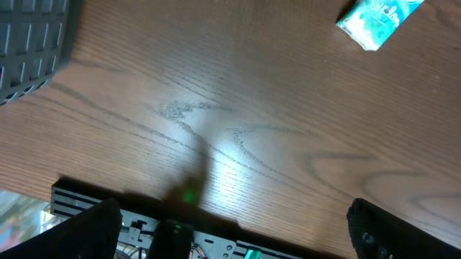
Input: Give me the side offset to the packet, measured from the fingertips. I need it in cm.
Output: right by 15.2 centimeters
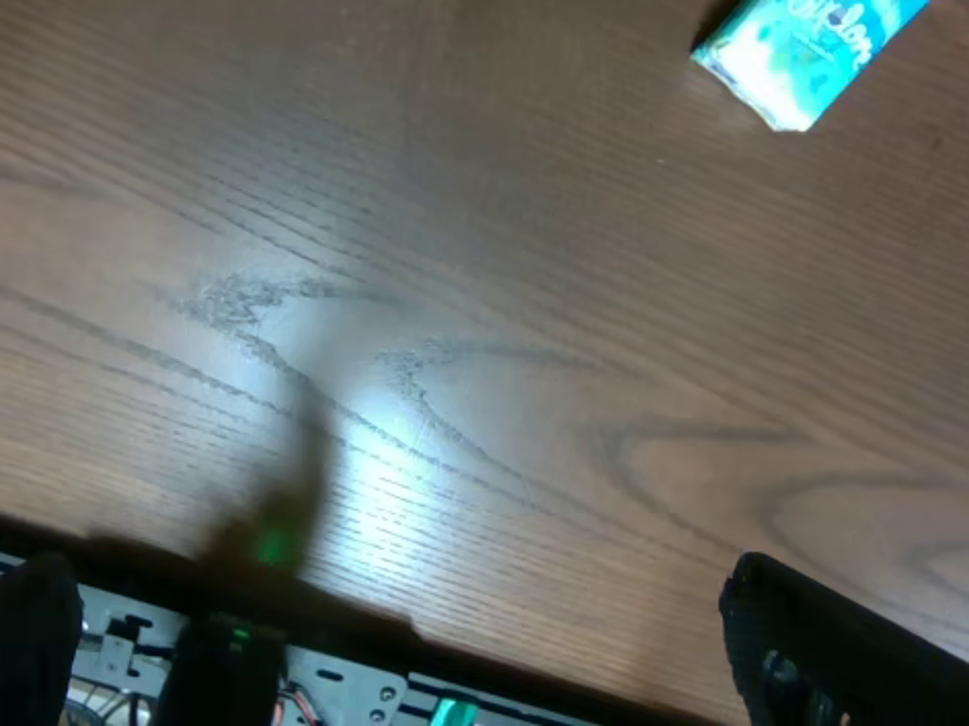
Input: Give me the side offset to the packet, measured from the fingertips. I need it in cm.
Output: right by 15.1 centimeters
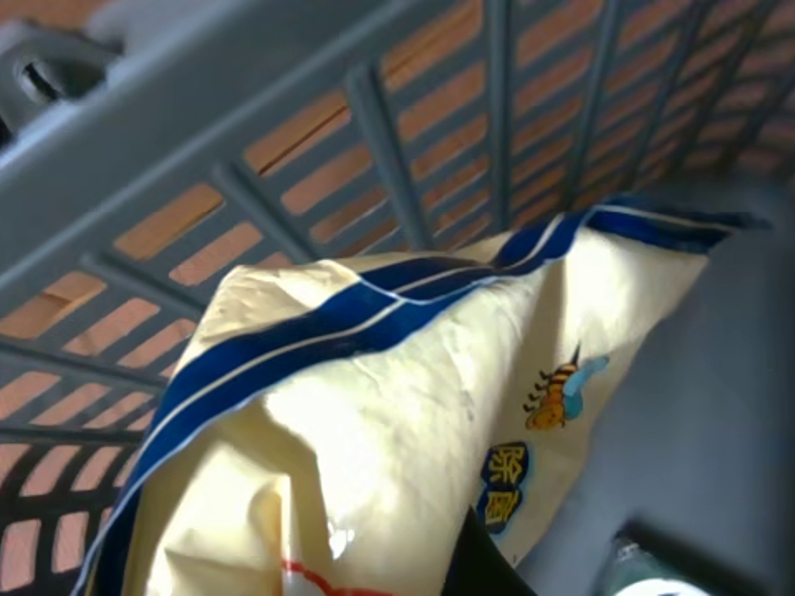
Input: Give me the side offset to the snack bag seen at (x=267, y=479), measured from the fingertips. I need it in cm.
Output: left by 0.9 centimeters
